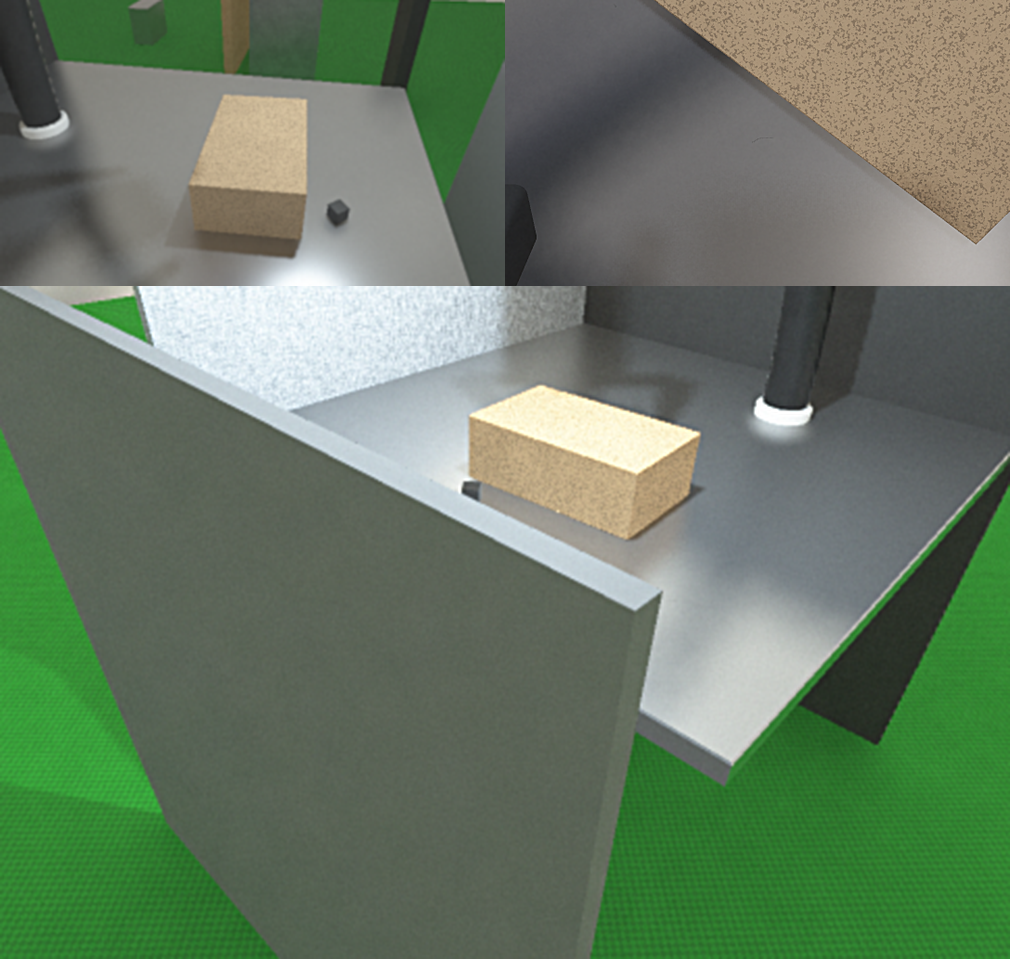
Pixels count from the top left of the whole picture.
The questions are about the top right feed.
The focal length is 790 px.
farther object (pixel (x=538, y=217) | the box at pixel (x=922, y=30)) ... pixel (x=538, y=217)
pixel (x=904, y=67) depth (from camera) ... 355 mm
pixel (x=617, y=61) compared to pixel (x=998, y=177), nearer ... pixel (x=998, y=177)
